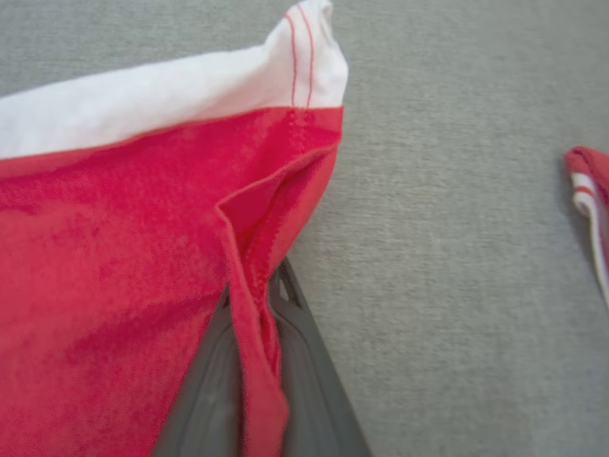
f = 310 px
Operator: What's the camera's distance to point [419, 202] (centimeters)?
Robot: 12.3 centimeters.
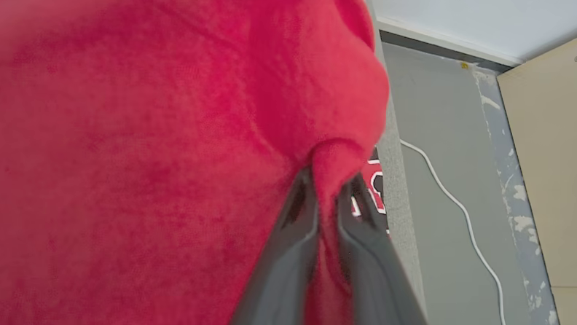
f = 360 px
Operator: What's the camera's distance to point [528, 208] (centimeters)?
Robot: 84.5 centimeters.
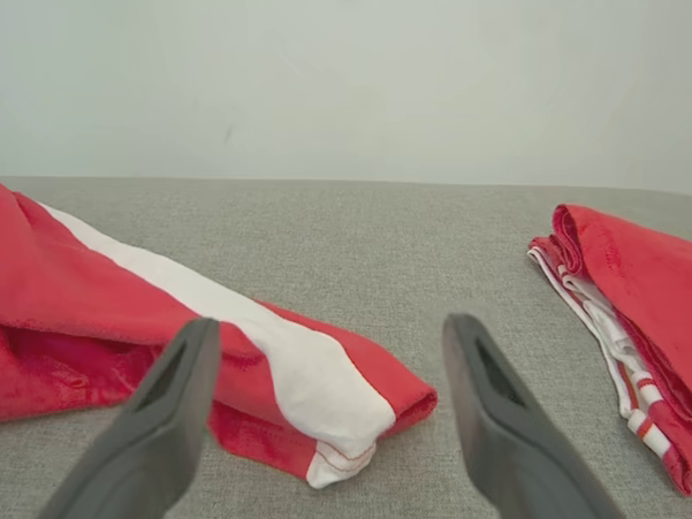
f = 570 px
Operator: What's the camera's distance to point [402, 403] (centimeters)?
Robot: 21.1 centimeters.
